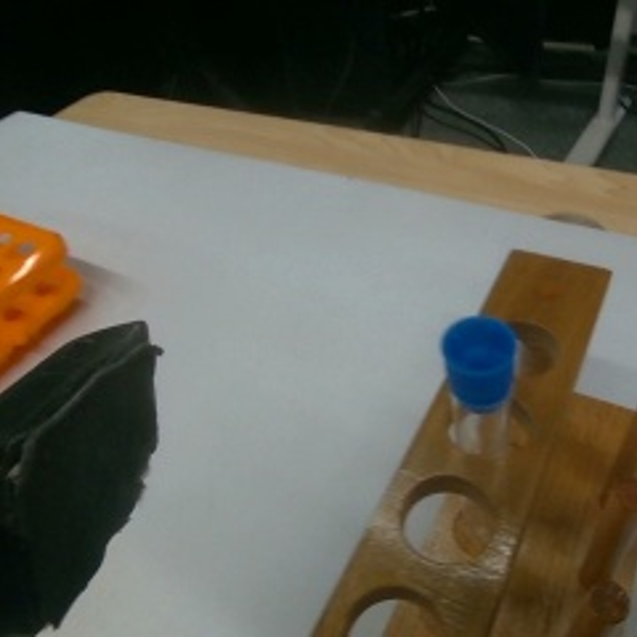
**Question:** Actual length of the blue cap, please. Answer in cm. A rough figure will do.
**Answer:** The length of the blue cap is about 2 cm.

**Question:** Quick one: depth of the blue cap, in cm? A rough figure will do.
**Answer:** The blue cap lies at roughly 13 cm from the camera.

